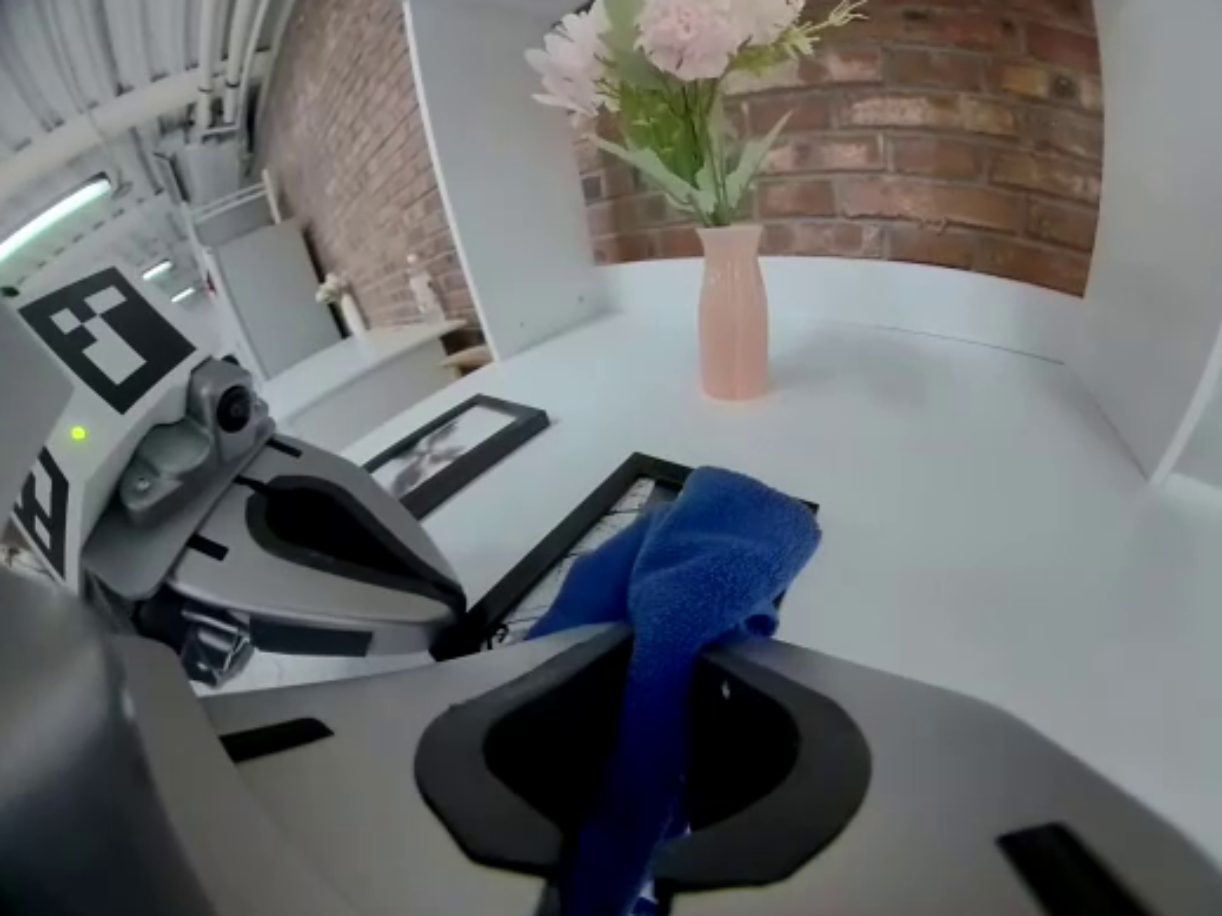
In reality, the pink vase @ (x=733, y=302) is 1.9 in wide.
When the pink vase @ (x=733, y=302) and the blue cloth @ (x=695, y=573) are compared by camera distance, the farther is the pink vase.
